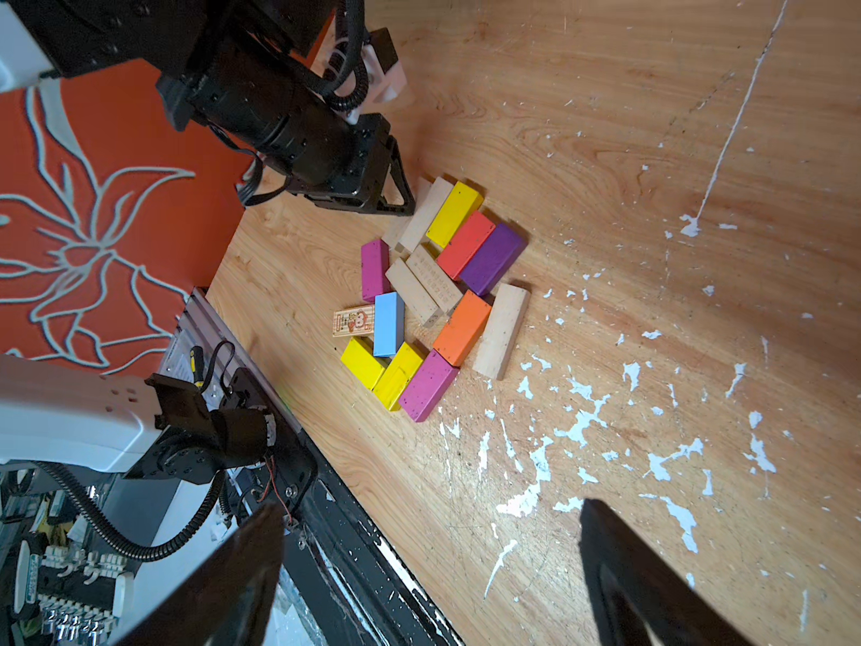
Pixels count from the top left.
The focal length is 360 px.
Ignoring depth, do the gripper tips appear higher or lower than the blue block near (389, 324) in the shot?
Lower
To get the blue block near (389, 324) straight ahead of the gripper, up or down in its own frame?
Down
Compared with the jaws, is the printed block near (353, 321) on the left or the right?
Left
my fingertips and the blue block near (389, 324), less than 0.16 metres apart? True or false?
False
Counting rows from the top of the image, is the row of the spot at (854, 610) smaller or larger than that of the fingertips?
Larger
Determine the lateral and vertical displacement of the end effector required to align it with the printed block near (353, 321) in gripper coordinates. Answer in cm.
9.0 centimetres left; 9.4 centimetres down
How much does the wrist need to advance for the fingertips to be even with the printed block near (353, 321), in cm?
Around 28.7 centimetres
